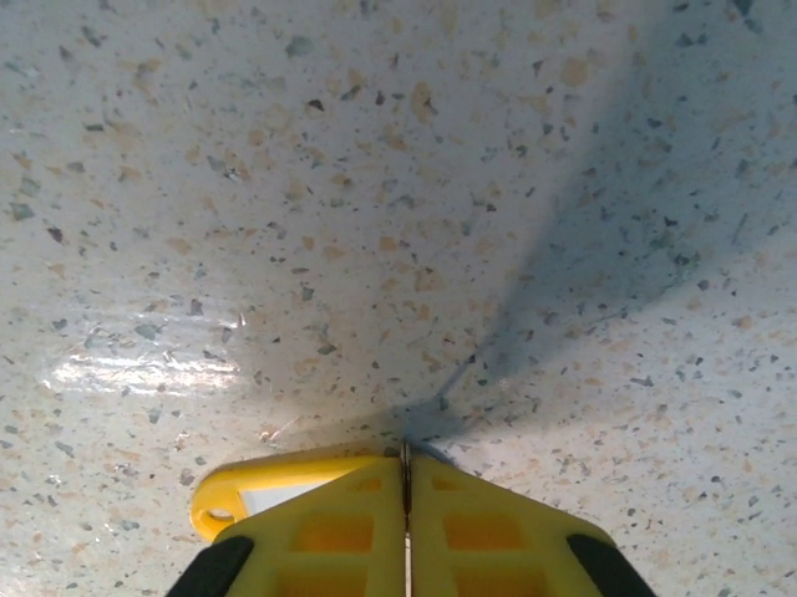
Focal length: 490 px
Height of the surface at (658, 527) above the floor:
0 mm
